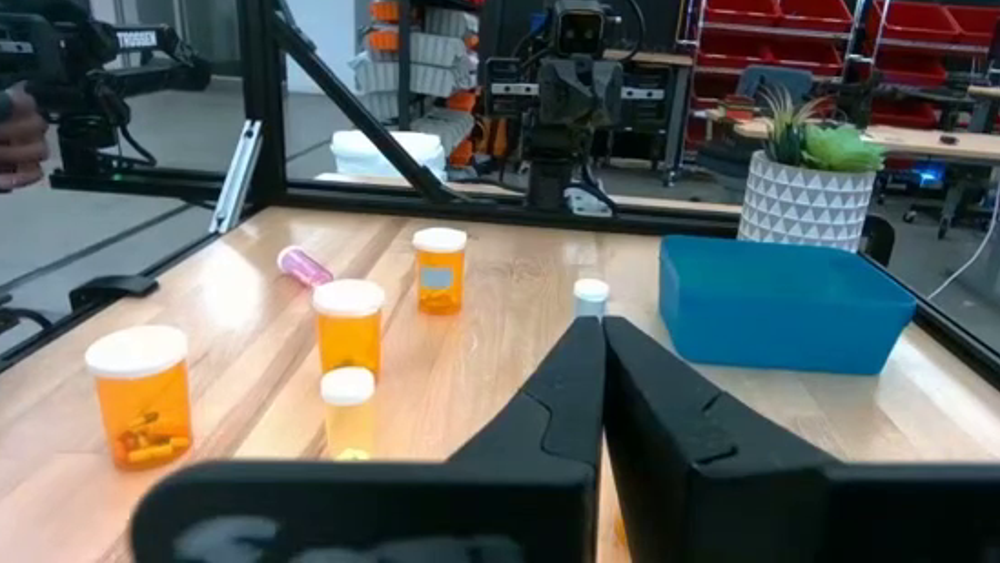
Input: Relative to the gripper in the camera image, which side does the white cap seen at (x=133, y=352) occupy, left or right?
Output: Left.
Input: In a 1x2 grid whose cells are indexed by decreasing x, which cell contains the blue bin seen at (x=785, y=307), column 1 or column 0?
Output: Column 0.
